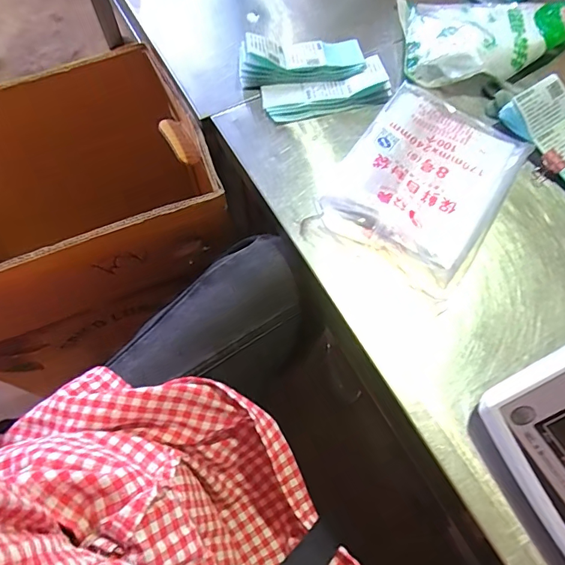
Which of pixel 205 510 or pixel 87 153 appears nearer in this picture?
pixel 205 510

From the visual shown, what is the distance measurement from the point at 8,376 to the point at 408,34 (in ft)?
2.571

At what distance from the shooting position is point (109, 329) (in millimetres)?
707

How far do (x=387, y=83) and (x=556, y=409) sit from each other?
0.401 meters

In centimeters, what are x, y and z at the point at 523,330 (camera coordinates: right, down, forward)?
(23.9, 4.8, 44.4)

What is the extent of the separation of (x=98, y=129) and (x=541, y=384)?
0.710 meters

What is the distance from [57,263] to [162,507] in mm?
313

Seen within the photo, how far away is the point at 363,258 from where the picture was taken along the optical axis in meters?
0.482

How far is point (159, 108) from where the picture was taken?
0.733 meters

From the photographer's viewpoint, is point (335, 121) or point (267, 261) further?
point (335, 121)

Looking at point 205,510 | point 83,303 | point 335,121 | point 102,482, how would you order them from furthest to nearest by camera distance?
point 83,303 → point 335,121 → point 205,510 → point 102,482

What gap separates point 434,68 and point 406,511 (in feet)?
2.445

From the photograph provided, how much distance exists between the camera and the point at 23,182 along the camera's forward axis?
75.7 centimetres

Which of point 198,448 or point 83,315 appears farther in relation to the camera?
point 83,315

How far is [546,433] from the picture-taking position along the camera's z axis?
34.8 centimetres

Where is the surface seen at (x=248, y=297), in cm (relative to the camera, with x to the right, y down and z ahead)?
(-3.5, 1.5, 47.0)

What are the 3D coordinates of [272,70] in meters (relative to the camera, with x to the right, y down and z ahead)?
(-0.012, -0.265, 0.561)

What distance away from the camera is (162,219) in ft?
1.734

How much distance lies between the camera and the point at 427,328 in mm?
465

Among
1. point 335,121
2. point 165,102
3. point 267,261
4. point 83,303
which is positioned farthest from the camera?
point 165,102

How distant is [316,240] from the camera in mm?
482

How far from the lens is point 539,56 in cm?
56.2

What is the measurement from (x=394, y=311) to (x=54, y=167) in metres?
0.620
